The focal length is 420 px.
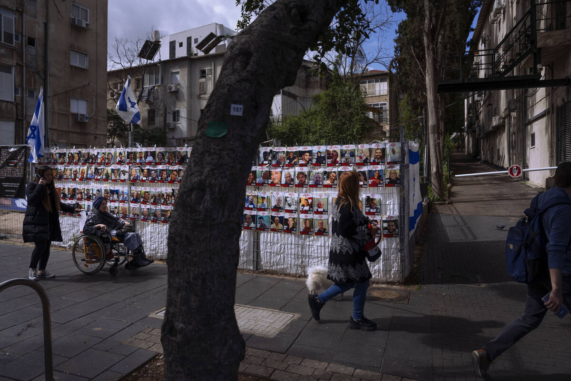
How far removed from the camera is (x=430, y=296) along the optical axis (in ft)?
19.6

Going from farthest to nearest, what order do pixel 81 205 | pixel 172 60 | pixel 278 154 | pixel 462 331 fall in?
pixel 172 60, pixel 81 205, pixel 278 154, pixel 462 331

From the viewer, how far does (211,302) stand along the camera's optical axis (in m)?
2.58

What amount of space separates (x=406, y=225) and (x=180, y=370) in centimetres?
464

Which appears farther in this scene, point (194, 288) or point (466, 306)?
point (466, 306)

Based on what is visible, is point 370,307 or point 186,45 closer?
point 370,307

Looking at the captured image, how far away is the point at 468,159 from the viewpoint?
49.3 metres

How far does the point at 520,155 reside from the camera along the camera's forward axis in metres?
23.0

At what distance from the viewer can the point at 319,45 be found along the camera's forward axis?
5156 mm

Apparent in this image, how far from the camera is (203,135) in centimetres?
259

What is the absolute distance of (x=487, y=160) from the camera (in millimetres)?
38469

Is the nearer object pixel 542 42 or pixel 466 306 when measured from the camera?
pixel 466 306

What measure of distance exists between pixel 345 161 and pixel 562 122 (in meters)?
11.1

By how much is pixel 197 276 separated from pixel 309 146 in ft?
15.7

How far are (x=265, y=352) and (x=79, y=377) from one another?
5.36 feet

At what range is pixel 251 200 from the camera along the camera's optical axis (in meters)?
7.34

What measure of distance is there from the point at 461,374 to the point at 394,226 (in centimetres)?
291

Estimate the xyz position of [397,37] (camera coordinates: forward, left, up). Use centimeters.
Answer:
(3130, -832, 1132)

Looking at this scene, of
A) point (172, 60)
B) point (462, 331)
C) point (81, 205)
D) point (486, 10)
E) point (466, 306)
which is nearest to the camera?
point (462, 331)

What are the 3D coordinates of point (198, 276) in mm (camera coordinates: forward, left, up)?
(2553, 526, -523)

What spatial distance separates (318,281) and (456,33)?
23642 millimetres

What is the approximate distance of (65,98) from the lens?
25562mm

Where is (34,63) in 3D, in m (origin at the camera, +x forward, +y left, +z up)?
(24.17, 14.37, 7.30)
